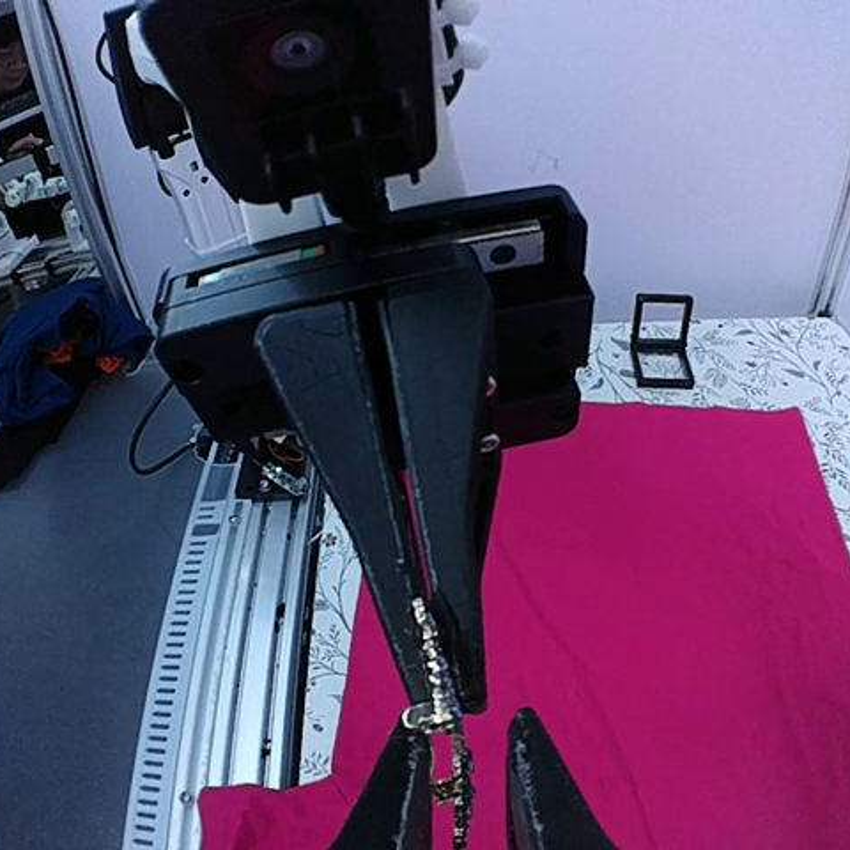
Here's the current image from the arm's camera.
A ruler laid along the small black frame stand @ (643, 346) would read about 112 mm.
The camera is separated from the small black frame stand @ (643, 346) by 715 mm.
